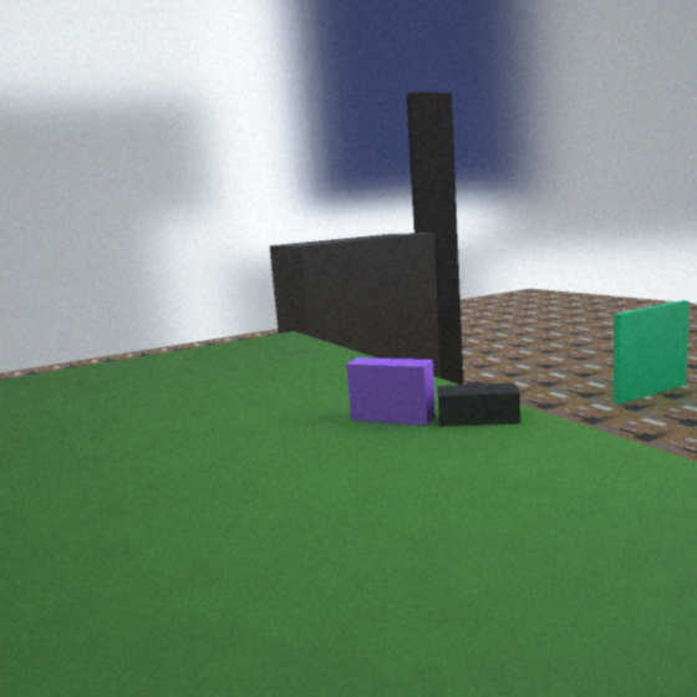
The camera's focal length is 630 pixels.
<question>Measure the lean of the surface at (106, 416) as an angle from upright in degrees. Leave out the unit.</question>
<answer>90</answer>
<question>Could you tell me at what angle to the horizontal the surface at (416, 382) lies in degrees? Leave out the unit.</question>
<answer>90</answer>
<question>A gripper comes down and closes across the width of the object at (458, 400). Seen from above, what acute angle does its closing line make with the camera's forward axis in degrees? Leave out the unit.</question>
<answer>7</answer>
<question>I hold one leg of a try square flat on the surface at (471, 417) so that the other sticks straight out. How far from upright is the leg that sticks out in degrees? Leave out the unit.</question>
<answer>90</answer>
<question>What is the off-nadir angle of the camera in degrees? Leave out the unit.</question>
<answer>78</answer>
